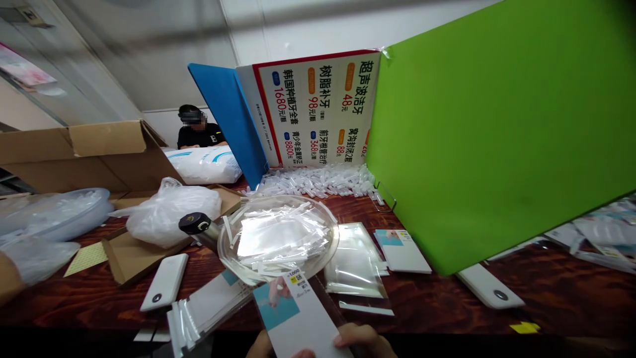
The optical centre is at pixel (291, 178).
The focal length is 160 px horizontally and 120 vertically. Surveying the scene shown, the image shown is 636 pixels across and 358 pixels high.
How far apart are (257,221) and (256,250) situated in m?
0.122

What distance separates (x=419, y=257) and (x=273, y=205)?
1.551 feet

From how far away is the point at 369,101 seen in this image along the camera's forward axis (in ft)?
1.909

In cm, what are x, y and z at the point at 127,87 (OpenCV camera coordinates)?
(-147.4, -108.1, 140.4)

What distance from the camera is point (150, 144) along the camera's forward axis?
0.686 m

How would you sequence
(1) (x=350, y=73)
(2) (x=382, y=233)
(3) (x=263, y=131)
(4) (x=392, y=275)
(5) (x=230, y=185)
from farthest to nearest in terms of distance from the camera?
(5) (x=230, y=185), (3) (x=263, y=131), (1) (x=350, y=73), (2) (x=382, y=233), (4) (x=392, y=275)

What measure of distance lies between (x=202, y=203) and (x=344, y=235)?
19.96 inches

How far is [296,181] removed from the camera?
751 mm

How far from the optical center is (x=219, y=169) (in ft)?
2.461

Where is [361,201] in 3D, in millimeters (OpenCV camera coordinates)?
(288, 127, 641)

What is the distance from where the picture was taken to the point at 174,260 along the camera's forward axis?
46.1cm

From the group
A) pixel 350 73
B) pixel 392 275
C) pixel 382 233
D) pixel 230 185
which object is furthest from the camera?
pixel 230 185

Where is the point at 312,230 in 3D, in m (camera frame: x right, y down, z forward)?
(0.060, 0.201, 0.447)

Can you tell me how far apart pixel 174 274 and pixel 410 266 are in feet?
2.022

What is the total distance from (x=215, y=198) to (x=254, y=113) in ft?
1.637

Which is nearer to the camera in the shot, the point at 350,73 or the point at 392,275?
the point at 392,275

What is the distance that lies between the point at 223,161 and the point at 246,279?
64.0 cm

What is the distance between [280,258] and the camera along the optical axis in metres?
0.382

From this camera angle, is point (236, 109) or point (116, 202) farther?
point (116, 202)

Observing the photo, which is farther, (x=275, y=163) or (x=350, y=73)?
(x=275, y=163)

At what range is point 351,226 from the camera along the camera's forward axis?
1.758 feet

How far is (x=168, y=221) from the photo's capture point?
1.638 feet

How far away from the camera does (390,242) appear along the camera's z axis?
1.437 ft
